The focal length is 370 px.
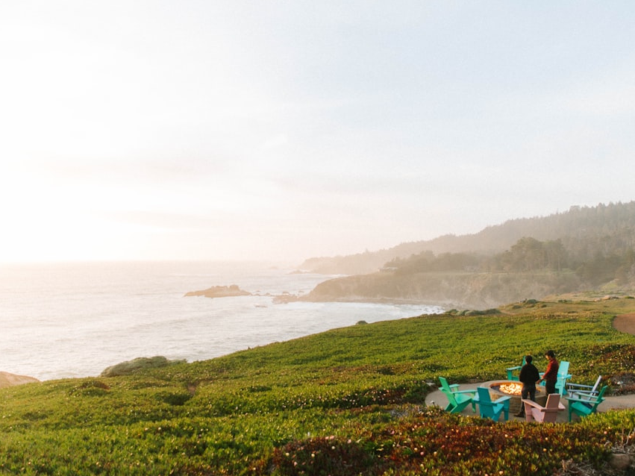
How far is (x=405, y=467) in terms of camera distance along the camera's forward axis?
7.89m

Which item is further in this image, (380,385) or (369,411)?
(380,385)

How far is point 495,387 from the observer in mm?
14339

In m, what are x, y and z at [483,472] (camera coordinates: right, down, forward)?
(3.25, 4.59, 7.12)

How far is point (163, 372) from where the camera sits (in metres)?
28.4

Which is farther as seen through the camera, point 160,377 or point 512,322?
point 512,322

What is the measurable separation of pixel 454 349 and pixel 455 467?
22993 mm

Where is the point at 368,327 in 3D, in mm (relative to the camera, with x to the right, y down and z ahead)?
(6300, 11117, 45353)

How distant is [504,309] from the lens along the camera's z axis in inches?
2601

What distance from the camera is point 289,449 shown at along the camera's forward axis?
9131 mm

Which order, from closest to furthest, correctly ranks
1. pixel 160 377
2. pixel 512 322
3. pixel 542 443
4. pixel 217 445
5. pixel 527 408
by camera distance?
pixel 542 443, pixel 217 445, pixel 527 408, pixel 160 377, pixel 512 322

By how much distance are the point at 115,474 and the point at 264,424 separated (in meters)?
4.71

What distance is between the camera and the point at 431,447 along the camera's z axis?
8.74 metres

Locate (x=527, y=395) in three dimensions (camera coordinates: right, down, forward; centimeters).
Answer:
(704, 532, 1218)

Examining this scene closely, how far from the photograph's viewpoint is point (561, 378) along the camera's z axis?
14.3 metres

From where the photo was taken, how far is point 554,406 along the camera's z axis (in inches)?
437

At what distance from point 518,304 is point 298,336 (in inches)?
1692

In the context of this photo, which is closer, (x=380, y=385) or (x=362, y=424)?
(x=362, y=424)

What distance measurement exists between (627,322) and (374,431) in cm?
3959

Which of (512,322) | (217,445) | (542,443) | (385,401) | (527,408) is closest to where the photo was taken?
(542,443)

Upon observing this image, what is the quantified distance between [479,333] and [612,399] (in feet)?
76.3

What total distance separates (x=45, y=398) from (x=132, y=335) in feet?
220

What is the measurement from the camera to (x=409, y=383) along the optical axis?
16.5 m
